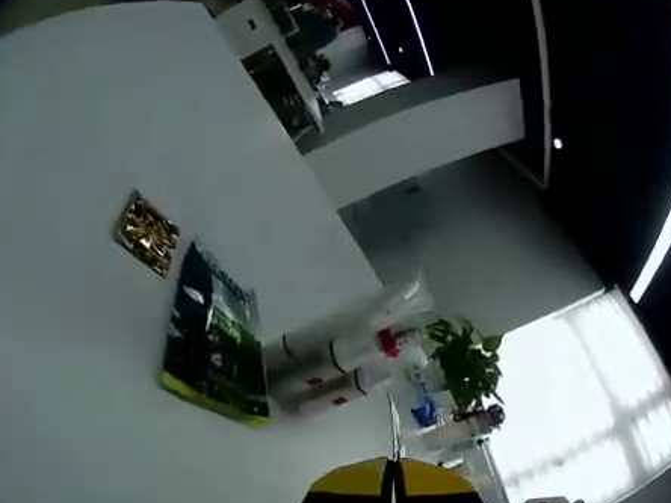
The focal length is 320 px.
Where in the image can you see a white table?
(59, 384)

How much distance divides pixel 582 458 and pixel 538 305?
133.8 cm

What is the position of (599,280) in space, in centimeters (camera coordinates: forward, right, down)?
(211.9, 230.7, 14.0)

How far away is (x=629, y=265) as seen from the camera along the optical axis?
6.370 ft

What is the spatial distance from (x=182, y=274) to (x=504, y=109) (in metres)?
2.994

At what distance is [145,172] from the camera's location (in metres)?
0.261

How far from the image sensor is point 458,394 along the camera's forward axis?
0.950 metres

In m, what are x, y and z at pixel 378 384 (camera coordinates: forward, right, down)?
(0.306, 0.043, 0.136)

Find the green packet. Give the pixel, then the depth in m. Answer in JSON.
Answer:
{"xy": [216, 337], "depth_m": 0.257}

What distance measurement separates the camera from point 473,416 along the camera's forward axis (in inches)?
33.58

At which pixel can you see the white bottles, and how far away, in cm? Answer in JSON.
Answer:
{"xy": [346, 360], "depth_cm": 27.9}

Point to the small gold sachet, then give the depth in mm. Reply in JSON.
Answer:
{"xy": [147, 228], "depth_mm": 237}

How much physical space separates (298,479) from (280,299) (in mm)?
230

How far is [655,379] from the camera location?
4.615 ft

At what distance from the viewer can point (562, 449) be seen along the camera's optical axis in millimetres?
1536

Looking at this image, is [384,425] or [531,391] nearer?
[384,425]

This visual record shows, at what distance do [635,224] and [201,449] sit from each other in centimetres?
299.9

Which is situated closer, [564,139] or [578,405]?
[578,405]

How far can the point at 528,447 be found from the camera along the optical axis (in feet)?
5.509

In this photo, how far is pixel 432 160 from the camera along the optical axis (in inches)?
108.99

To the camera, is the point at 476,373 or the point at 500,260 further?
the point at 500,260
